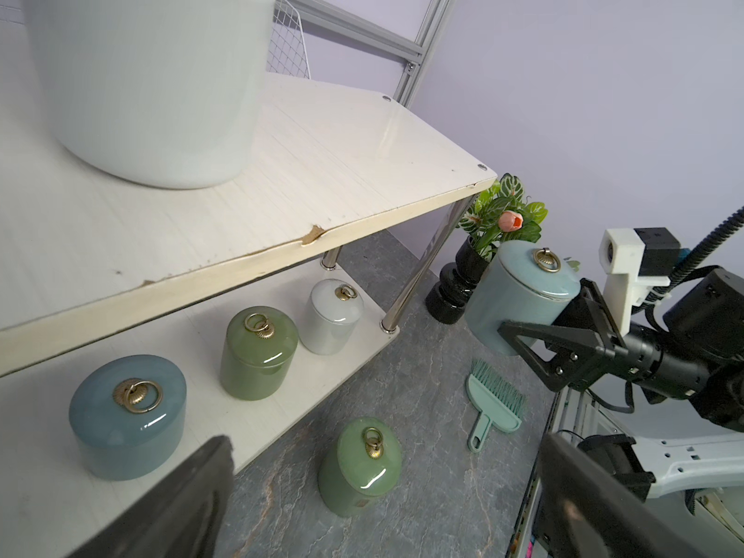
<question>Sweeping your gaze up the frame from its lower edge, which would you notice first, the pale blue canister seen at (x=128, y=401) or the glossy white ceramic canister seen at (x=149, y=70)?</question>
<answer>the pale blue canister</answer>
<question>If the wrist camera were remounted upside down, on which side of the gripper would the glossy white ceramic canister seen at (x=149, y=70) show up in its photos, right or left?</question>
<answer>right</answer>
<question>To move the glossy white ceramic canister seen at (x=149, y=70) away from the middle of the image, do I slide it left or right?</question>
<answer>left</answer>
